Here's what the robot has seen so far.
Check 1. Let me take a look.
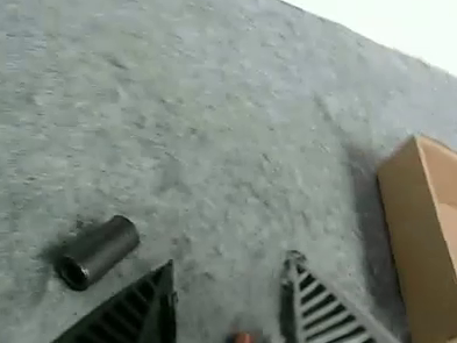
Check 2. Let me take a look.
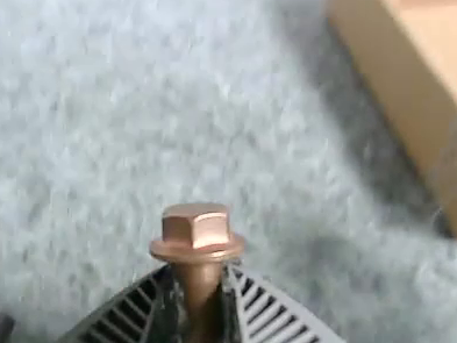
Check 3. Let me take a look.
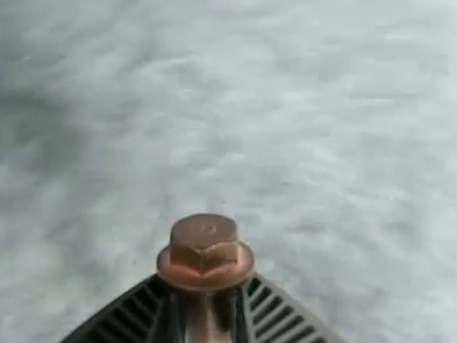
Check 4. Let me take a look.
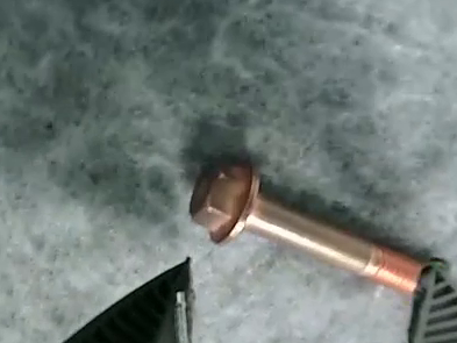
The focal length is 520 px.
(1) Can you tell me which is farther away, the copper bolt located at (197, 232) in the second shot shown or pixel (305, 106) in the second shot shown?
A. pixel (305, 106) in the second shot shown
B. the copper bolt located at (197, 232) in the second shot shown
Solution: A. pixel (305, 106) in the second shot shown
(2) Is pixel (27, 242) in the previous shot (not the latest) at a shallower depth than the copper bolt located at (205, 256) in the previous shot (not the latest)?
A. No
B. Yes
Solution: A. No
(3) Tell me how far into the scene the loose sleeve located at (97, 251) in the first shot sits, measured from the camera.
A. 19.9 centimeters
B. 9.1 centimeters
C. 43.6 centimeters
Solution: A. 19.9 centimeters
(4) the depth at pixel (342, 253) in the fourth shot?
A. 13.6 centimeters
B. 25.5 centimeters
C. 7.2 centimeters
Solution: A. 13.6 centimeters
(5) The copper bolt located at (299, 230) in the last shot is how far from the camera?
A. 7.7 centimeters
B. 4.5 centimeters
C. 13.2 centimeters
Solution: C. 13.2 centimeters
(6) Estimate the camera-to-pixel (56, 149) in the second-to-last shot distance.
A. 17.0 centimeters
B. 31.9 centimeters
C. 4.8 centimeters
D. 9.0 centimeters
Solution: A. 17.0 centimeters
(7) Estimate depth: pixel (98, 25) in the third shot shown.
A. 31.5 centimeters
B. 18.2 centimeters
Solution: B. 18.2 centimeters
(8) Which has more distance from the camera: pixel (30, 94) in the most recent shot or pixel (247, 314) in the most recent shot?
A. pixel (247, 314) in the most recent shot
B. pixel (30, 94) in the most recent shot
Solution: A. pixel (247, 314) in the most recent shot
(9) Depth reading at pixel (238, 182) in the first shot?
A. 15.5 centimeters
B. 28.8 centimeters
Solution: B. 28.8 centimeters
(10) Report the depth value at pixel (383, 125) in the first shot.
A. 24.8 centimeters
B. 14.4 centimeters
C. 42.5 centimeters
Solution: C. 42.5 centimeters
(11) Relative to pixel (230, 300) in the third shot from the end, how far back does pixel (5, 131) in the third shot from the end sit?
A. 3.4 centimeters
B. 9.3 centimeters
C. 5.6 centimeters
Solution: B. 9.3 centimeters
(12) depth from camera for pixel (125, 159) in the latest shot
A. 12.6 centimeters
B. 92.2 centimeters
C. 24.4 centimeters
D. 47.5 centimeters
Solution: A. 12.6 centimeters
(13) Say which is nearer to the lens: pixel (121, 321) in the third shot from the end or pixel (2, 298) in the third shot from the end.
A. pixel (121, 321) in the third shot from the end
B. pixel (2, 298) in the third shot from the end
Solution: A. pixel (121, 321) in the third shot from the end
